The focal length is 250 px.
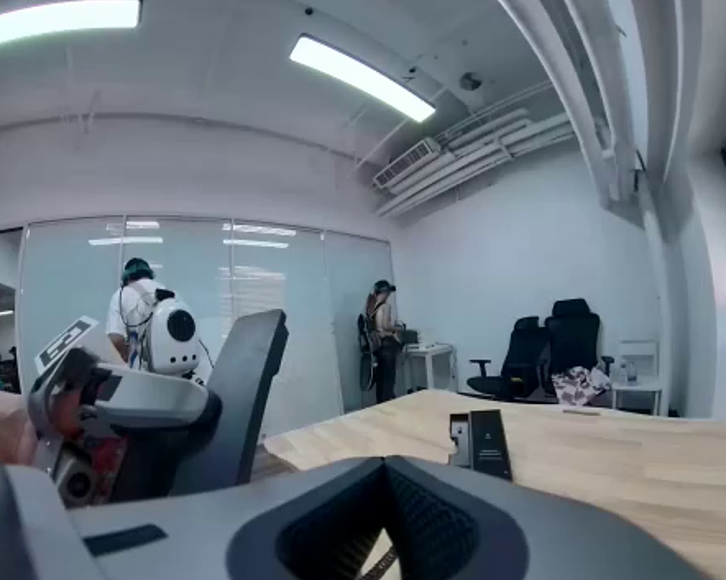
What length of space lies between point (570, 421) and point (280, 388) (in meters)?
2.71

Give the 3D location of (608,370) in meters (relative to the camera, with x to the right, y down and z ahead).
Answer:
(1.959, 0.558, 1.379)

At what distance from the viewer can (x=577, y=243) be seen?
1.94 m

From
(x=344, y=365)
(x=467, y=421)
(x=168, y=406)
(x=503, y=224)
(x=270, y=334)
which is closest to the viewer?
(x=168, y=406)

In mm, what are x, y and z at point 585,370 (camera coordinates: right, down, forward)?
(1802, 582, 1494)

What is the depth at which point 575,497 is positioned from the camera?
231mm

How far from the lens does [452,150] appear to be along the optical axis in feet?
8.68

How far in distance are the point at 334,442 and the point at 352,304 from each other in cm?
269.0

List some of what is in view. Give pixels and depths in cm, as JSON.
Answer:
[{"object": "handset", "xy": [488, 444], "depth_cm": 37.8}]

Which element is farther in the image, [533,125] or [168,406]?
[533,125]

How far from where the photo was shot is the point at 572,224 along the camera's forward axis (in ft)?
6.50

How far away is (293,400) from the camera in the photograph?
104.12 inches

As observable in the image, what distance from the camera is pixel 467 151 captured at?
2.49m

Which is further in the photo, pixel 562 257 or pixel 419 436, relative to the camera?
pixel 562 257

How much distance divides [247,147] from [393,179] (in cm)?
184.1

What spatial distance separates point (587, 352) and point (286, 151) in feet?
13.27

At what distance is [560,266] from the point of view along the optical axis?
6.746 feet

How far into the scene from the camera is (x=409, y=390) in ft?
11.57
